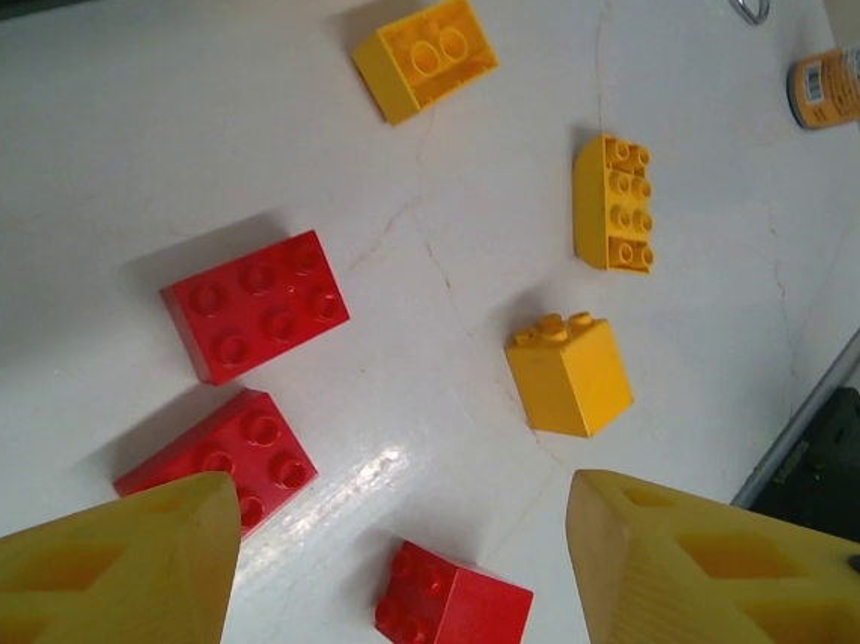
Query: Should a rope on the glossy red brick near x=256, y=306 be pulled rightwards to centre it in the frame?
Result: Yes.
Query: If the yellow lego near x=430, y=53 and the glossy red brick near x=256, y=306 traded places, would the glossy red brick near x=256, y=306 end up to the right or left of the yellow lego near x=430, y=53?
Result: Right.
